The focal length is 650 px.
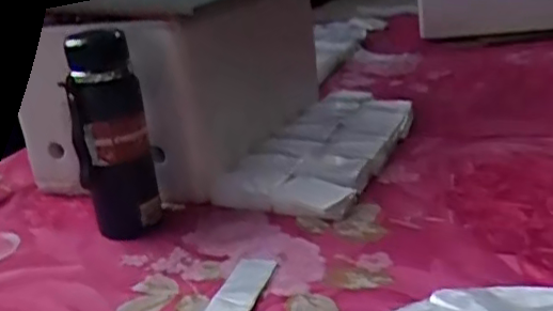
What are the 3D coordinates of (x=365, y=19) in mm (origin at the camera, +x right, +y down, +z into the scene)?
(194, -296, 1417)

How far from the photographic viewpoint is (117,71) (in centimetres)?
71.9

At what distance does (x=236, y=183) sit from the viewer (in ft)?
2.523

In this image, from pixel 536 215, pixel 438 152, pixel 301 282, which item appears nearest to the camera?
pixel 301 282

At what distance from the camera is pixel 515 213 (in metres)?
0.703

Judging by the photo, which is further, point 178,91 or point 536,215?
point 178,91

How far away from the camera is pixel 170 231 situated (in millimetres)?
750

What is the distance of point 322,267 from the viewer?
647 millimetres

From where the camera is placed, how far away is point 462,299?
1.840 feet

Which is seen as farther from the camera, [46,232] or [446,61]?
[446,61]

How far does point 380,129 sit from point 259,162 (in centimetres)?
17.1

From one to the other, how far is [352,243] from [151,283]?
8.31 inches

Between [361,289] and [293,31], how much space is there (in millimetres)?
546

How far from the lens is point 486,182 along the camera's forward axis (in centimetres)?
76.4

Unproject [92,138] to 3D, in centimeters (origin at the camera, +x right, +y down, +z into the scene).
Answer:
(-20.0, -1.9, 71.1)

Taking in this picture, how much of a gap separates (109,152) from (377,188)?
1.032 ft

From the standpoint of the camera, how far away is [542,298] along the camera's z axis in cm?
55.5

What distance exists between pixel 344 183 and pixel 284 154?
0.110 metres

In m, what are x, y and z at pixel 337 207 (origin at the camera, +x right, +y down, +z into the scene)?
(0.069, 0.059, 0.729)

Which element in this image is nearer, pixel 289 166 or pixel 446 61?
pixel 289 166

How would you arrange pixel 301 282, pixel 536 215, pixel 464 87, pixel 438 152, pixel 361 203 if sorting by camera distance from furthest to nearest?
pixel 464 87
pixel 438 152
pixel 361 203
pixel 536 215
pixel 301 282

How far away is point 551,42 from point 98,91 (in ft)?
3.124

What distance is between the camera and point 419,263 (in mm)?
627
